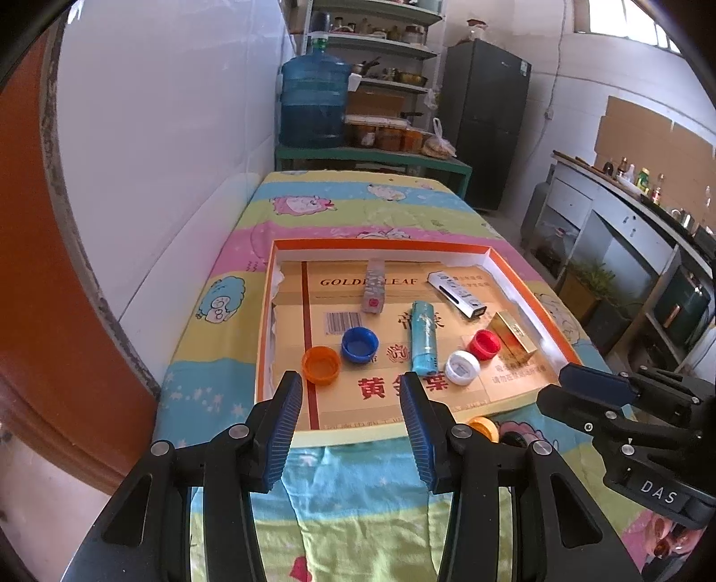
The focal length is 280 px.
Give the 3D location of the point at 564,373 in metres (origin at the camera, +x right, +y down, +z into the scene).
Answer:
(0.141, 0.044, 0.141)

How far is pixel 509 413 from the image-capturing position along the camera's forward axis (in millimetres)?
200

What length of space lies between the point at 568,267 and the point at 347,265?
1.361 meters

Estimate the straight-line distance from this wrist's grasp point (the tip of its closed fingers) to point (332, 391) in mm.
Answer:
85

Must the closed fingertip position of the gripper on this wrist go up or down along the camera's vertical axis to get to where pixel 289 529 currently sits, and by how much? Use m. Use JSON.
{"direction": "down", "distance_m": 0.103}

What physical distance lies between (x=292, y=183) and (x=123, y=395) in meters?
0.572

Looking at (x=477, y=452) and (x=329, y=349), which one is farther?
(x=329, y=349)

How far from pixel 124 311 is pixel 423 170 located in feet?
8.623

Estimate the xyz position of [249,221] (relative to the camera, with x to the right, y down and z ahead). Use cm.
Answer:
(-17.2, -14.0, 41.8)

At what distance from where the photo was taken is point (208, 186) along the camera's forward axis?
294 mm

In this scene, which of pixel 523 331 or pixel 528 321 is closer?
pixel 523 331

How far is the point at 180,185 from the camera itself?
215mm

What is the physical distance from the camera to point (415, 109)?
182.1cm

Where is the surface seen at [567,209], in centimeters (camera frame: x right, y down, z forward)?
(112.7, -51.1, 106.2)

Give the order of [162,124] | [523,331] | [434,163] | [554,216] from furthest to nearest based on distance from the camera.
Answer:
[554,216]
[434,163]
[523,331]
[162,124]

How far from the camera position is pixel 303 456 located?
0.545ft

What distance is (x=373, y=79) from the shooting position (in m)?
1.491

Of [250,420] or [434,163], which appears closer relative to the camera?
[250,420]

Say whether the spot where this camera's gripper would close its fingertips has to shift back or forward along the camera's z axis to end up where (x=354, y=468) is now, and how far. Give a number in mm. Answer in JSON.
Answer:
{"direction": "forward", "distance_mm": 33}

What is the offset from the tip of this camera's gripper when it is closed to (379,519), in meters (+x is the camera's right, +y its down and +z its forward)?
(0.017, 0.101, 0.007)

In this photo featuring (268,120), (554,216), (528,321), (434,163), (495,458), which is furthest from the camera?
(554,216)

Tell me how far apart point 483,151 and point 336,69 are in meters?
1.529

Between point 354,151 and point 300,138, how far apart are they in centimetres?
21.7

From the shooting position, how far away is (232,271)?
1.016 feet

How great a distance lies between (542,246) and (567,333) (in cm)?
142.0

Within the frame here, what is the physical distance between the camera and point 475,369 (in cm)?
22.1

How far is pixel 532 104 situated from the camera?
1.480 metres
